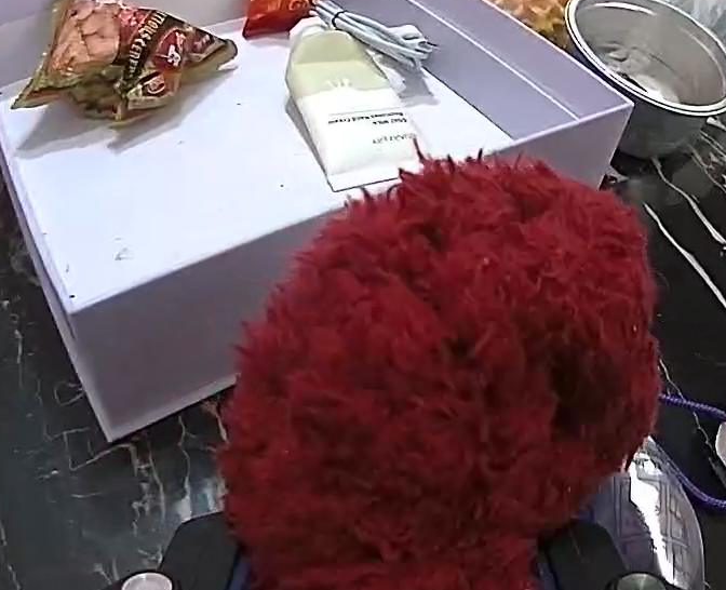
how far away is the dark-red fuzzy plush at [442, 425] from the lavender cardboard box at [129, 251]
8 inches
how far away is the spot at [565, 135] from the spot at [548, 584]
7 inches
how far away is the spot at [414, 389] from the spot at [10, 64]
12 inches
